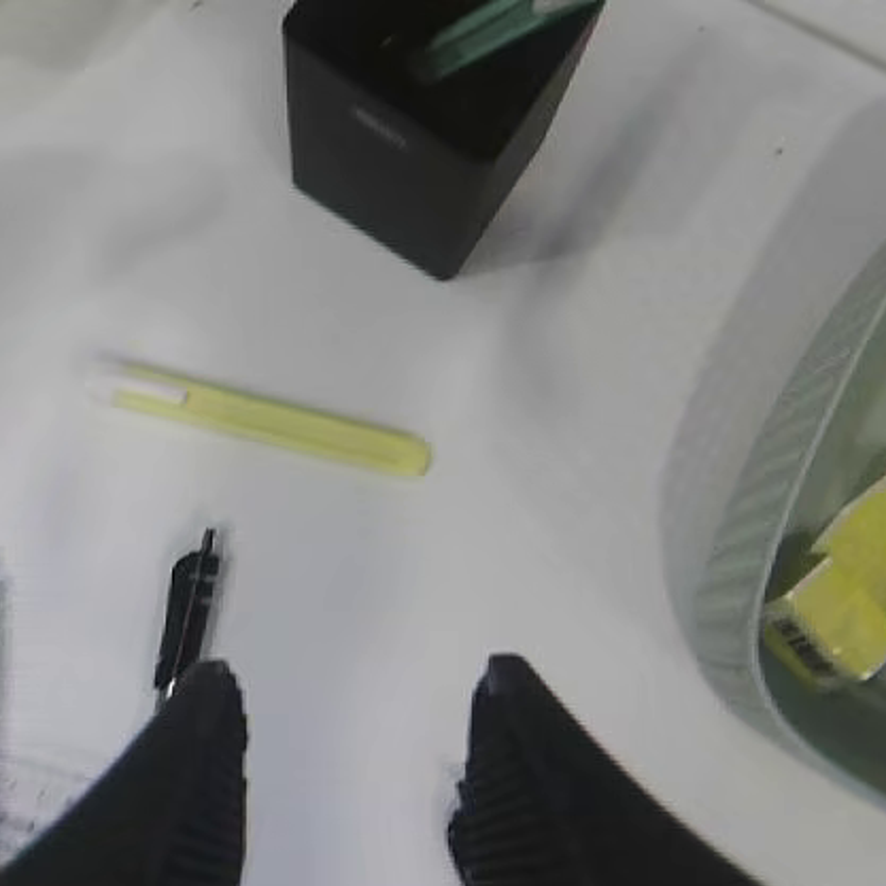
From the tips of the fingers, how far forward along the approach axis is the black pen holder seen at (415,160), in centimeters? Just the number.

22.8

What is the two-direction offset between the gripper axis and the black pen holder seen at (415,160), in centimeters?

right 2.4, then up 2.7

